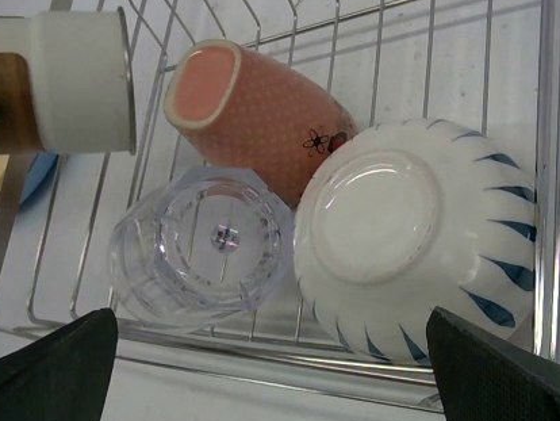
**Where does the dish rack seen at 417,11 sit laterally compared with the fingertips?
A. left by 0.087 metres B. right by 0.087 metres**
B.

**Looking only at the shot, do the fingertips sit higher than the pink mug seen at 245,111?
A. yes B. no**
B.

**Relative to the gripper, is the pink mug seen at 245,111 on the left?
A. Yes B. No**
A.

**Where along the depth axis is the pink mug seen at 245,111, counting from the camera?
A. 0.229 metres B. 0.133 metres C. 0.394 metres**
A.

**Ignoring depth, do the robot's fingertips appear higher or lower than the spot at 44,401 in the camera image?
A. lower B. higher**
B.

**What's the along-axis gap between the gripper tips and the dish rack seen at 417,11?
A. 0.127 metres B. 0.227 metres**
B.

